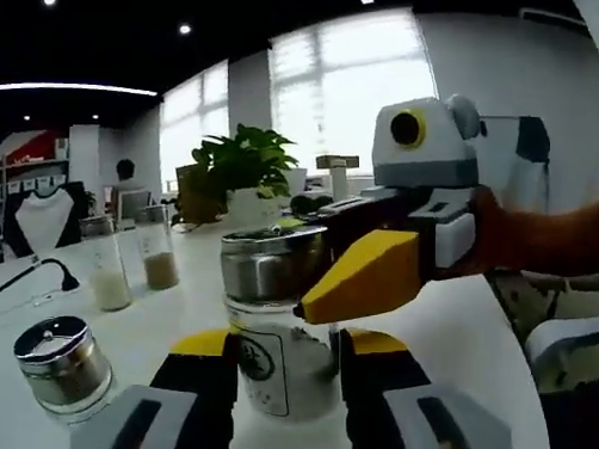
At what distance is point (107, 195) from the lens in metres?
2.20

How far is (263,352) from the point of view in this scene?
0.08m

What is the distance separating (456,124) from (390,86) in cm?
232.3

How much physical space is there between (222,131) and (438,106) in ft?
10.61

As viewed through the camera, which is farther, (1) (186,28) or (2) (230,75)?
(2) (230,75)

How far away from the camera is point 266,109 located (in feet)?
8.47

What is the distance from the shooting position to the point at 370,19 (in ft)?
6.13

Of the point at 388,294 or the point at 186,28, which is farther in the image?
the point at 186,28

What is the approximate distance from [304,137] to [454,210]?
8.310 ft

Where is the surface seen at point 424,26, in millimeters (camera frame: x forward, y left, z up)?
(1618, -1221, 1876)

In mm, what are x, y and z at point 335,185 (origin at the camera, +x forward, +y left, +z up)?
(1040, -153, 163)

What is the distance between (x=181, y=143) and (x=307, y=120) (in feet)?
6.89

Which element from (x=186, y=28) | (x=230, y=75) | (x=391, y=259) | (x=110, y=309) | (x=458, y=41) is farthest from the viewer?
(x=230, y=75)

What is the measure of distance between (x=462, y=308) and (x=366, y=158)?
7.166ft

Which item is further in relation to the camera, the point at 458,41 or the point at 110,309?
the point at 458,41

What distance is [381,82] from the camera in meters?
2.01

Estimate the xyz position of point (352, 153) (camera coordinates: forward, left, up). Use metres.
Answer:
(2.283, -0.508, 0.672)

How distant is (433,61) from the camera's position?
5.521 ft

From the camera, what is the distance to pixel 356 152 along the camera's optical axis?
226.4 centimetres

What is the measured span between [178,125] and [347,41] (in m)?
2.76

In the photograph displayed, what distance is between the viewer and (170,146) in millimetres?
3532

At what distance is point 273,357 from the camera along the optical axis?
0.263 feet

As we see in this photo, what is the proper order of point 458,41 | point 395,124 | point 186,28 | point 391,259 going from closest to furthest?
point 391,259 → point 395,124 → point 458,41 → point 186,28
